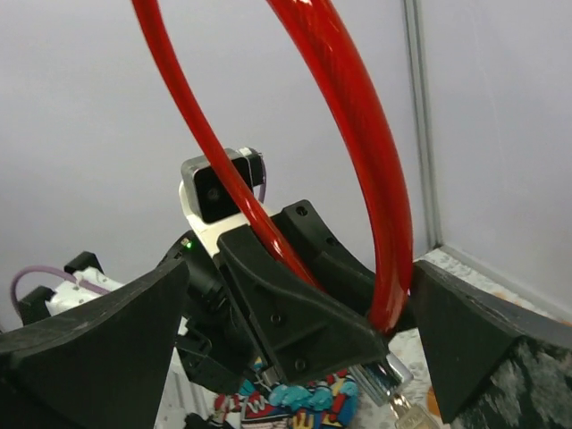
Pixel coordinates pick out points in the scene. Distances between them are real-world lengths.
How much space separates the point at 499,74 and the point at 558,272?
0.41m

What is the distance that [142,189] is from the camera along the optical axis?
2.520 ft

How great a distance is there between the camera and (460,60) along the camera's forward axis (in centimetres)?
77.8

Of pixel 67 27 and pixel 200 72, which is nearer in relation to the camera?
pixel 67 27

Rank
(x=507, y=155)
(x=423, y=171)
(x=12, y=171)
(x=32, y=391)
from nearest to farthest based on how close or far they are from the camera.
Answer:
(x=32, y=391)
(x=12, y=171)
(x=507, y=155)
(x=423, y=171)

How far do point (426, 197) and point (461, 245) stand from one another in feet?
0.51

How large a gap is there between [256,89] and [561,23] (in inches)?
20.79

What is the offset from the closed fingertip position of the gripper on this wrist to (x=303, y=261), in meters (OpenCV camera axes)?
(0.006, 0.010, 0.096)

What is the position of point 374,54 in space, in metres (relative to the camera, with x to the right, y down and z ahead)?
(0.195, -0.353, 0.849)

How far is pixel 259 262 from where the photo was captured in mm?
226

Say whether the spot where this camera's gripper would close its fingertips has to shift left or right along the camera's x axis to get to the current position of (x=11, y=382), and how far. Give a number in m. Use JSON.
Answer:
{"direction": "left", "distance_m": 0.047}

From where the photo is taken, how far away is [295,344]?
22.2 cm

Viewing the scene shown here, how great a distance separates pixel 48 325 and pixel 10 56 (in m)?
0.72

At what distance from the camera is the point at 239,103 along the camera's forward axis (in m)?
0.78

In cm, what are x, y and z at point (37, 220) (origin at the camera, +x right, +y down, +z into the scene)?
(-45.4, 1.1, 71.9)

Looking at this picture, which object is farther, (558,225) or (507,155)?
(507,155)

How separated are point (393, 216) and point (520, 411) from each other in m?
0.06

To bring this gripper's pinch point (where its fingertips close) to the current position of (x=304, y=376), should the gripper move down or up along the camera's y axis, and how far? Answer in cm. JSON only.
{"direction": "down", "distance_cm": 7.1}

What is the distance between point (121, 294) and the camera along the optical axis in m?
0.11

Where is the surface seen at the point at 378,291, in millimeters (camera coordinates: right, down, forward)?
(37, 31, 154)

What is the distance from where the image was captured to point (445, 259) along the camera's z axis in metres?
1.01

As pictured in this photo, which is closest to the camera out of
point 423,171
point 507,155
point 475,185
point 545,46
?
point 545,46

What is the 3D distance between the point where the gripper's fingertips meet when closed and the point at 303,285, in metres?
0.06

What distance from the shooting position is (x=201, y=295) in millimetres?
314

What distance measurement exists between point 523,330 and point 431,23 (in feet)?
2.93

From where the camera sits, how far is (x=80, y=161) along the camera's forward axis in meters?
0.71

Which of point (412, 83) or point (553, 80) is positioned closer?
point (553, 80)
